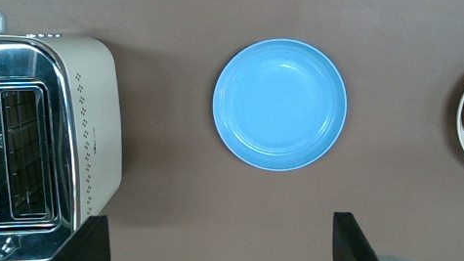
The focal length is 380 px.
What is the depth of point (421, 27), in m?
0.575
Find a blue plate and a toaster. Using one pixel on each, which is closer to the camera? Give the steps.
Blue plate: at (279, 94), depth: about 57.3 cm
Toaster: at (45, 89), depth: about 38.9 cm
Depths: 38.9 < 57.3
Answer: toaster
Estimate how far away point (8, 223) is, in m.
0.404
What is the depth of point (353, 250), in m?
0.120
